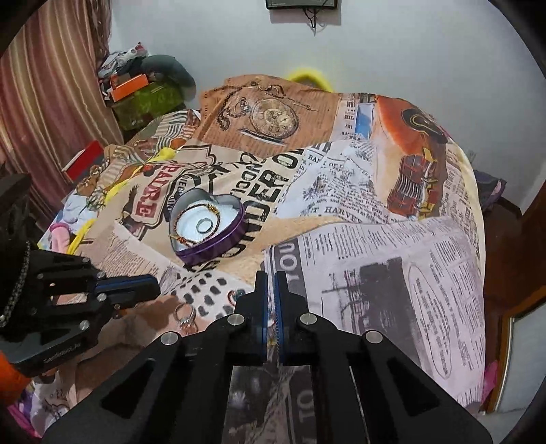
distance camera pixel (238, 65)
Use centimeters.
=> approximately 112.3cm
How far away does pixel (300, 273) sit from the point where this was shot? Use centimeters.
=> approximately 18.6cm
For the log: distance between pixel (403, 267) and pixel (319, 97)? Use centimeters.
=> approximately 60.0cm
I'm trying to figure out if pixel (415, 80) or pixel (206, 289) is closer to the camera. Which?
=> pixel (206, 289)
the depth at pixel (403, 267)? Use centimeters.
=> approximately 18.8cm
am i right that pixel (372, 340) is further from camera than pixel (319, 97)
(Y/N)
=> N
